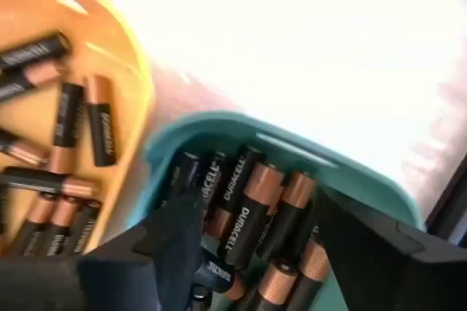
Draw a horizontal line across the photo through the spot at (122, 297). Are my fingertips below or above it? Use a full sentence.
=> The fingertips appear above the spot at (122, 297) in the photo.
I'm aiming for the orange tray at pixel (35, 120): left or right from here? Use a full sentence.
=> The side of the gripper that the orange tray at pixel (35, 120) is on is the left.
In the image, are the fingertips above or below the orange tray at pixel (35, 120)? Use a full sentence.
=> In the image, the fingertips are below the orange tray at pixel (35, 120).
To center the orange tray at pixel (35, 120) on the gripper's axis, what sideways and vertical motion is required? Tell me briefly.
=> Go 10.6 cm left and 2.4 cm up.
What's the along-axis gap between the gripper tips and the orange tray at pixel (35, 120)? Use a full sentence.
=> The along-axis distance from the fingertips to the orange tray at pixel (35, 120) works out to 3.5 cm.
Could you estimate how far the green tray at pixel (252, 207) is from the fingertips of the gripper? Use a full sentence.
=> The gap between the jaw tips and the green tray at pixel (252, 207) is about 1.9 cm.
